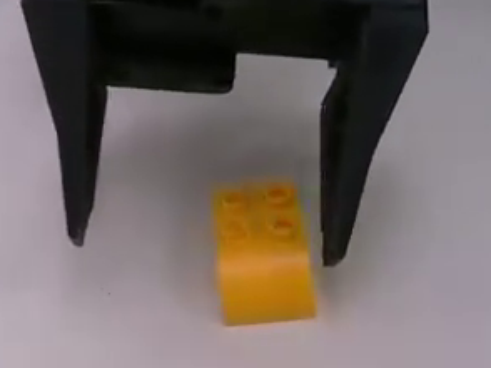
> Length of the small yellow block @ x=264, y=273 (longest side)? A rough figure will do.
About 5 cm, I think.
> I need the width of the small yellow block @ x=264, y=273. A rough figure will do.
Maybe 3 cm.
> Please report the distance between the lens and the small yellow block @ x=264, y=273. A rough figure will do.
I'd estimate 22 cm.
